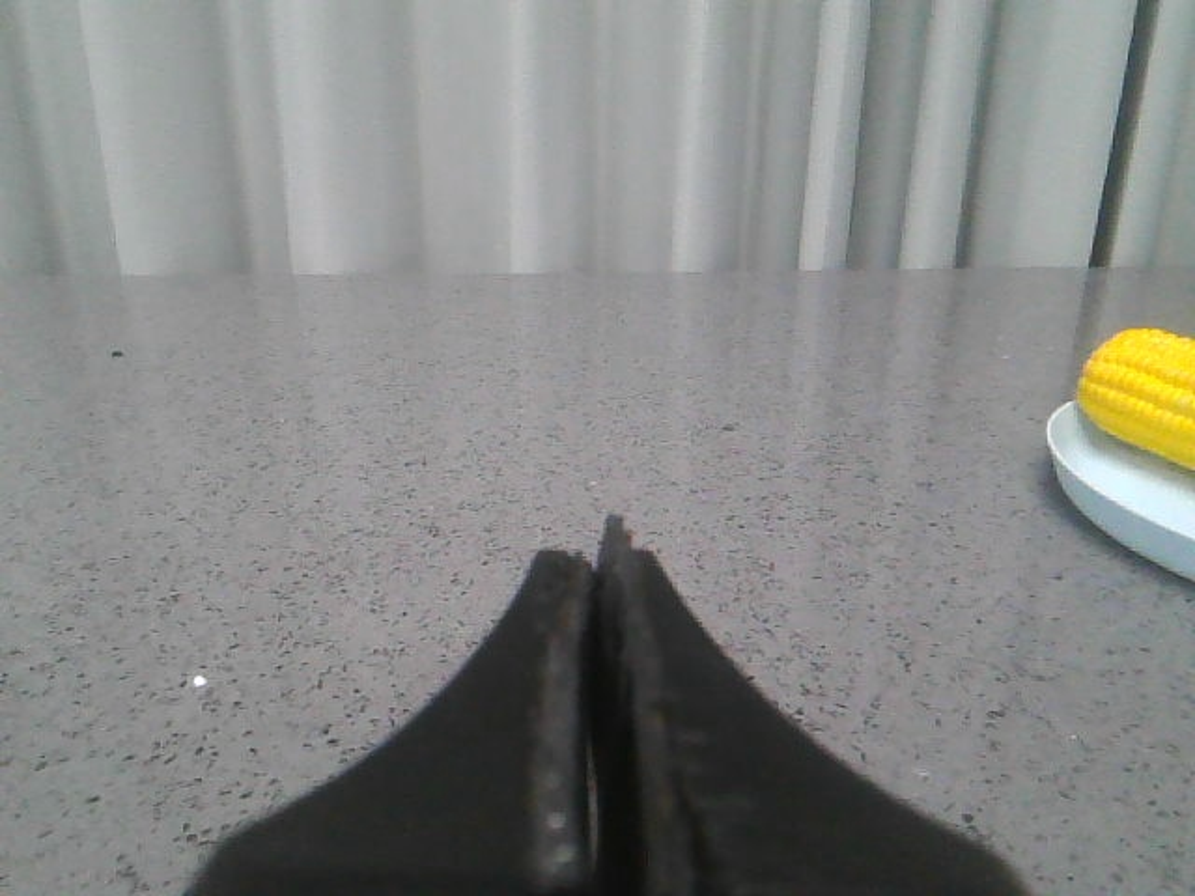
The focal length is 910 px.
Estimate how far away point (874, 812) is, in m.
0.065
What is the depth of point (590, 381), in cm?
49.2
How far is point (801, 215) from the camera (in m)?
0.752
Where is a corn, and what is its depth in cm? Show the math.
Location: (1139, 378)
Edges: (1136, 329), (1136, 445)
Apparent span = 445 - 329 = 116 px
Actual span ≈ 4.9 cm
Depth = focal length · actual span / apparent span = 910 · 4.9 / 116 = 38.4 cm
